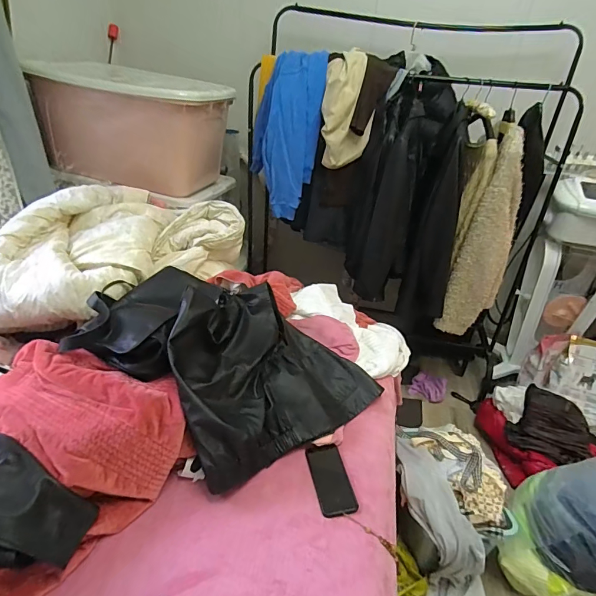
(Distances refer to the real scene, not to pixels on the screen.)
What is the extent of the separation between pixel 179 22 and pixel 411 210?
1.321 metres

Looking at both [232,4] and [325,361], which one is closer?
[325,361]

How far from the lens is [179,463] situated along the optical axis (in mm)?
812

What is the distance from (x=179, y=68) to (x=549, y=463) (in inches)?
85.48

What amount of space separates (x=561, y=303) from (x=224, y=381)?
1433 mm

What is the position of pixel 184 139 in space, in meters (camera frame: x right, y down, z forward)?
(-0.375, -0.523, 1.302)

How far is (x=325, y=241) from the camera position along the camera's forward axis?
1.496 metres

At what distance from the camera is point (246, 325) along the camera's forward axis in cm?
102.1

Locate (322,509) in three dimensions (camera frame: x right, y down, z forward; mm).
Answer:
(50, 434, 796)

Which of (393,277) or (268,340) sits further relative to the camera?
(393,277)

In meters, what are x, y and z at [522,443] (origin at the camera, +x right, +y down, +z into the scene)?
(0.776, 0.503, 1.347)

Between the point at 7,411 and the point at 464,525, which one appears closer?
the point at 7,411

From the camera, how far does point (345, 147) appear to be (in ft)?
4.391

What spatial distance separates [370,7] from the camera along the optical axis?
5.367 ft

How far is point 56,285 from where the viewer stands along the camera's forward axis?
3.083 feet

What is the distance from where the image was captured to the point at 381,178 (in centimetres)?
130.0

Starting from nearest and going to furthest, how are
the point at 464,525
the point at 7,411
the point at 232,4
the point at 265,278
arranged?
1. the point at 7,411
2. the point at 464,525
3. the point at 265,278
4. the point at 232,4

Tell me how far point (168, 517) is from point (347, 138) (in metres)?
1.198

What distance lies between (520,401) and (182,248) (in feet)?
4.532

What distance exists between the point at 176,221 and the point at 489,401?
142.0 cm

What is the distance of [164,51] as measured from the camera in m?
1.744

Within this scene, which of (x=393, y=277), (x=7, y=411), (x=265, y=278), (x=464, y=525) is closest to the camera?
(x=7, y=411)

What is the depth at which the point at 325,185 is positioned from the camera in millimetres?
1420
